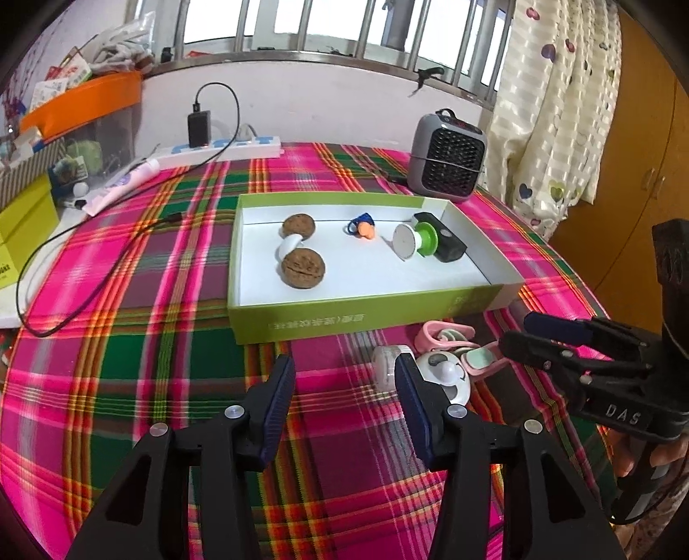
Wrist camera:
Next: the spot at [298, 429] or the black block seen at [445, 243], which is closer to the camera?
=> the spot at [298, 429]
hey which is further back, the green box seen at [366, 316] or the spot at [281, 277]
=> the spot at [281, 277]
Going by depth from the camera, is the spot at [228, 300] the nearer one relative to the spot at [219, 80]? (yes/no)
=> yes
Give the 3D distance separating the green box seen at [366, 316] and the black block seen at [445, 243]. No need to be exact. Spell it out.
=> one hundred thirty-one millimetres
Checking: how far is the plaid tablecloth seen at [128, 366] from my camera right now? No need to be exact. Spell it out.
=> one hundred twenty-seven millimetres
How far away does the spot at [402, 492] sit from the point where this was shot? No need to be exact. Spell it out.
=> one hundred eight millimetres
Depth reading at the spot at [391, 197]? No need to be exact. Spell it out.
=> two hundred seventy millimetres
